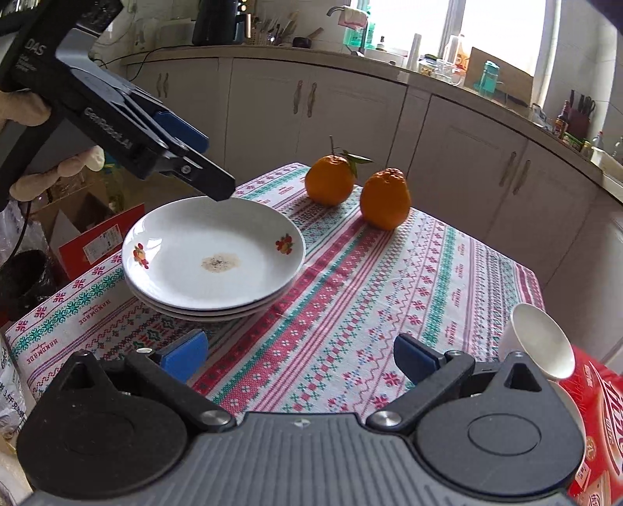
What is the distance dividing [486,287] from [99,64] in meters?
1.916

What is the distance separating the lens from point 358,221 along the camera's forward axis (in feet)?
1.445

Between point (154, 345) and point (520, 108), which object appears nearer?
point (154, 345)

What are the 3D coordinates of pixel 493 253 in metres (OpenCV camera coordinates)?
(0.358, -0.025, 0.455)

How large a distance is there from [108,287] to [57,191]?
120.3cm

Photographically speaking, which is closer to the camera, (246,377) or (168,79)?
(246,377)

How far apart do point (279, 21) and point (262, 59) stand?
0.557m

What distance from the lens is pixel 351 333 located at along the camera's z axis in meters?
0.272

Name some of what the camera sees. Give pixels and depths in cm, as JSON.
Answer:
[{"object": "cardboard box", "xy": [86, 234], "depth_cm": 62.4}, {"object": "patterned tablecloth", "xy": [370, 296], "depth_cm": 31.6}]

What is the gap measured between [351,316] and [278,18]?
5.524 ft

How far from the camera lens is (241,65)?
0.995 m

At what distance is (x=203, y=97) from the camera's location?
1.160 m

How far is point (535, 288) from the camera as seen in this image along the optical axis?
0.393m

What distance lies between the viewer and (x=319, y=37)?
46.90 inches

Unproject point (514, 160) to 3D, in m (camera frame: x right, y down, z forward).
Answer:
(0.743, -0.374, 0.759)

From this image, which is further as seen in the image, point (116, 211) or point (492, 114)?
point (116, 211)

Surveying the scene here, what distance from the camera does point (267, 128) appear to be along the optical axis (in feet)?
3.701

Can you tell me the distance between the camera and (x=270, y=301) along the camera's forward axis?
0.776ft
